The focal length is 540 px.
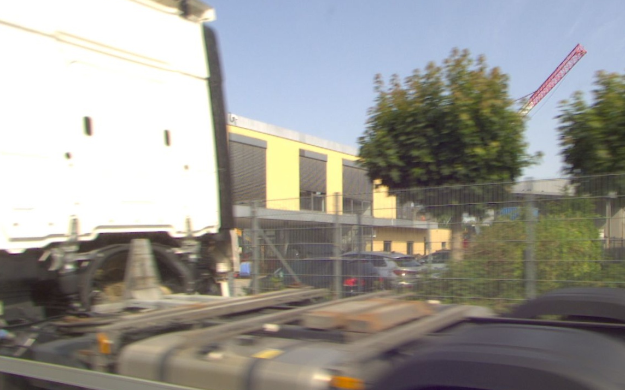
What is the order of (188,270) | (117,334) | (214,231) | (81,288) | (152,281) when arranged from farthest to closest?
(214,231) → (188,270) → (152,281) → (81,288) → (117,334)

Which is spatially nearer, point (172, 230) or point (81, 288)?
point (81, 288)

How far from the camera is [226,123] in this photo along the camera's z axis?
601 cm

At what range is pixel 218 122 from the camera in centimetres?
596

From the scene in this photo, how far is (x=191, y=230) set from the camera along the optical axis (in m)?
5.48

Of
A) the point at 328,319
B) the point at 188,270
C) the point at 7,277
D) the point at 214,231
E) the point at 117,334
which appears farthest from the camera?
the point at 214,231

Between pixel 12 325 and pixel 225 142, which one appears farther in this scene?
pixel 225 142

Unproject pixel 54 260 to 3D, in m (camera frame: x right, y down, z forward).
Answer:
(-2.02, 0.52, 4.53)

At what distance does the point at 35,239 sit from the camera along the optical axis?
4.40 meters

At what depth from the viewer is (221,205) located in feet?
19.0

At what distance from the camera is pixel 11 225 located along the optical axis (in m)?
4.25

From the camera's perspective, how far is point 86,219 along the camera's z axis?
4711 mm

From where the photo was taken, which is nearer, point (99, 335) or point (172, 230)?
point (99, 335)

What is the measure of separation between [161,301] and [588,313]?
3.61 meters

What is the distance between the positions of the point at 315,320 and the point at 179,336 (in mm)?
1235

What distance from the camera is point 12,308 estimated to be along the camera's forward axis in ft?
14.2

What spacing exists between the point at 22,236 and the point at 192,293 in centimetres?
158

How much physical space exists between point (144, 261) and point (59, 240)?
70 cm

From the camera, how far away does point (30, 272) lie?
435 cm

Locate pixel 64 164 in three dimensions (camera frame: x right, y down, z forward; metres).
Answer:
(-1.96, -0.22, 4.63)

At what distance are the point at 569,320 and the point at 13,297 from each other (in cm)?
419

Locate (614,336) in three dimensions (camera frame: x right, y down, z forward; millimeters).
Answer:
(1805, 804, 2952)

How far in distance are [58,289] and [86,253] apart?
0.83m
